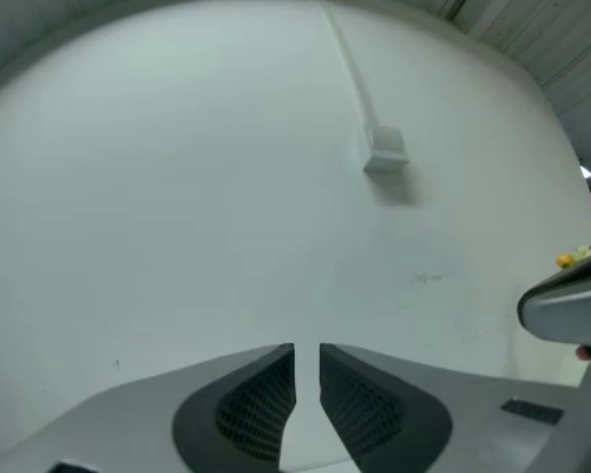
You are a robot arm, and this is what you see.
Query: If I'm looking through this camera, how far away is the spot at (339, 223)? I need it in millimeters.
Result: Approx. 350 mm.
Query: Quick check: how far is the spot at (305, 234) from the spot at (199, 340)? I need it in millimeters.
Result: Approx. 233 mm.
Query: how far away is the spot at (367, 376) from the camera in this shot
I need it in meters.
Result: Approx. 0.07 m.
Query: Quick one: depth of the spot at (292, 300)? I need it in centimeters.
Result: Approx. 31 cm.
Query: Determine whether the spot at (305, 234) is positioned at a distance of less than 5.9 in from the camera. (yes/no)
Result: No.
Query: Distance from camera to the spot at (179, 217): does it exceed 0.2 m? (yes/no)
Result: Yes.
